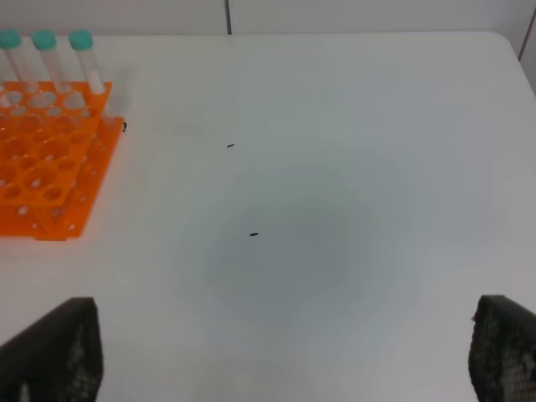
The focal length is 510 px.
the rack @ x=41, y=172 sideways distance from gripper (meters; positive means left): +0.198
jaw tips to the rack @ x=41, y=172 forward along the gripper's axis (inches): 13.6
